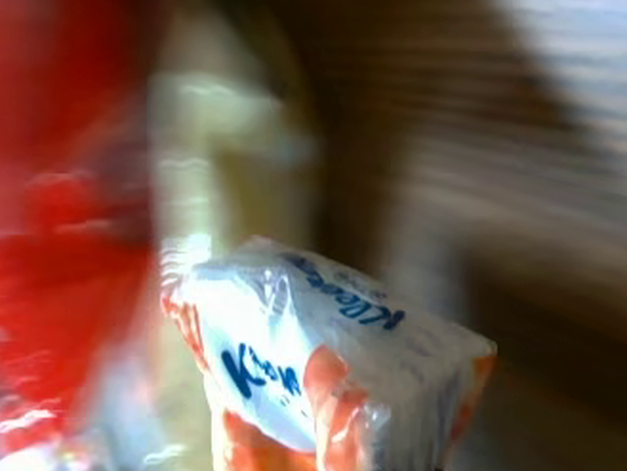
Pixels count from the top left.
- How far back from the lens is pixel 250,374?
- From the viewpoint of this photo, pixel 250,374 is 0.100 m away.
- From where this photo was taken, how far away is pixel 563,321?
- Pixel 563,321 sits 0.092 m from the camera.
- distance from camera to pixel 237,338?
- Relative to the camera, pixel 237,338 sits at a depth of 0.101 m.
- Guess how far pixel 2,163 is from the lens.
- Judging by eye, pixel 2,163 is 0.114 m from the camera.
- Pixel 63,412 closer than pixel 16,279? (Y/N)
- N
